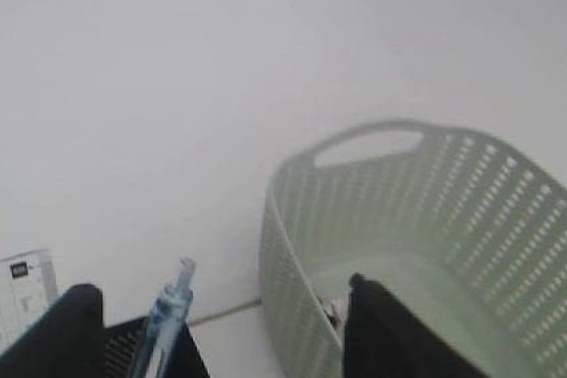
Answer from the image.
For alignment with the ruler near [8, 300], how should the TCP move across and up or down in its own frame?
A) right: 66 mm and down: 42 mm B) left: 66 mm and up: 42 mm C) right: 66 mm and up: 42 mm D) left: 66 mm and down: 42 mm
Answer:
D
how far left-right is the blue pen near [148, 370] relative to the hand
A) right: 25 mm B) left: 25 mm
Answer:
B
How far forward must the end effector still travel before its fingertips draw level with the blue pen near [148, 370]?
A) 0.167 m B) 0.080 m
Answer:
B
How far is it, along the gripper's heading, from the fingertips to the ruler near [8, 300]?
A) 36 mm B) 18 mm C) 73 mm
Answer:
C
